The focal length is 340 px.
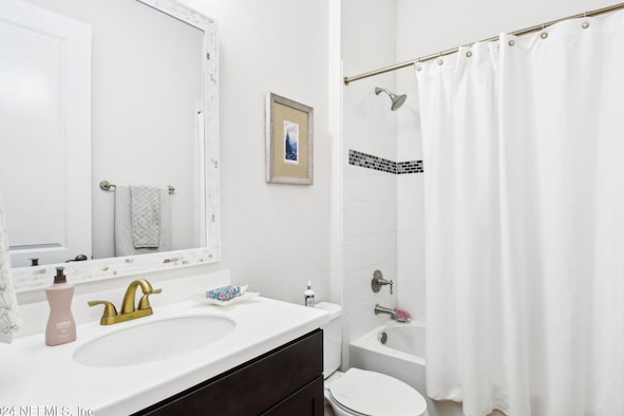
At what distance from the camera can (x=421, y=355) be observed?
214 centimetres

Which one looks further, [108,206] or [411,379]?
[411,379]

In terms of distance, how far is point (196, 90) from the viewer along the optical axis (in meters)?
1.18

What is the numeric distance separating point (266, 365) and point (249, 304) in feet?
1.07

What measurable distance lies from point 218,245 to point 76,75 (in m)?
0.65

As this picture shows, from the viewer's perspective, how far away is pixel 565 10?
190 centimetres

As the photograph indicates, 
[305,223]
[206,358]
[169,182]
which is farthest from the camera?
[305,223]

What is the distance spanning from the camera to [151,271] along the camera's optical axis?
1.05 meters

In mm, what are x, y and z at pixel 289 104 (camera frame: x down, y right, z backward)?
(-469, -99, -1544)

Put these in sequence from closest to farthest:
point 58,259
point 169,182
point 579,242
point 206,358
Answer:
point 206,358 → point 58,259 → point 169,182 → point 579,242

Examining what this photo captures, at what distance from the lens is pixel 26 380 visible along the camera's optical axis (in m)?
0.61

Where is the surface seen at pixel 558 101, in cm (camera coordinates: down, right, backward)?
(-42, 98, -135)

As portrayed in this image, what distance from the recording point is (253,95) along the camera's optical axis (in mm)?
1401

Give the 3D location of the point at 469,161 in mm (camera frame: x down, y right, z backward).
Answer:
(-212, 709, -1532)

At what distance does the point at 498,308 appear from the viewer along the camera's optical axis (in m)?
1.48

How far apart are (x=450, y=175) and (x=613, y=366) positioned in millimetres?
924

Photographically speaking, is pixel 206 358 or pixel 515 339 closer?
pixel 206 358

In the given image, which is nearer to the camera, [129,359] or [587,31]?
[129,359]

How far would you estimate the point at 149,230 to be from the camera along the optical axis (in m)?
1.06

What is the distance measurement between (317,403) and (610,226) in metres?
1.22

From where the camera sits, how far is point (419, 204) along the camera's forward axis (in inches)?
91.6

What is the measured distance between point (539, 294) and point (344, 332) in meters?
0.95

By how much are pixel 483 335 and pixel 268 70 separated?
147 centimetres
